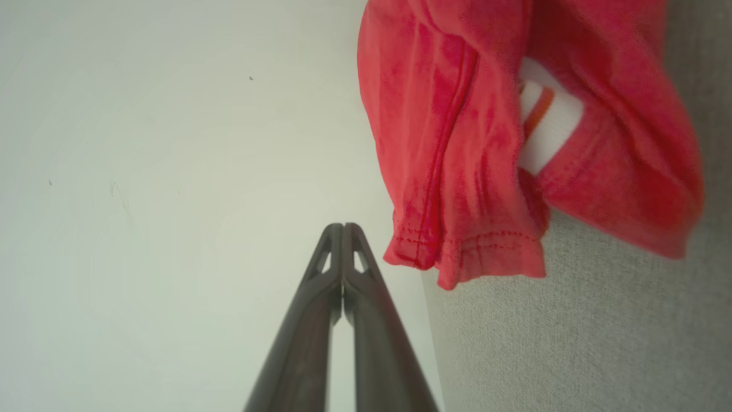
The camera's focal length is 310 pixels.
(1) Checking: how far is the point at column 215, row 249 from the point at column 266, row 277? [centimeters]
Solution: 11.2 cm
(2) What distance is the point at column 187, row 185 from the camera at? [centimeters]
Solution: 54.7 cm
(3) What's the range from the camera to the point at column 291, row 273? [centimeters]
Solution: 61.2 cm
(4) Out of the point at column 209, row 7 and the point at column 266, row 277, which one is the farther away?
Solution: the point at column 266, row 277
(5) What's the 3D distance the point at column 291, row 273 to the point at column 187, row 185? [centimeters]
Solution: 25.3 cm
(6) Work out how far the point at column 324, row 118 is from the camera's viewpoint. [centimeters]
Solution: 54.2 cm
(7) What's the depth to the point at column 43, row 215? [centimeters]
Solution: 53.4 cm
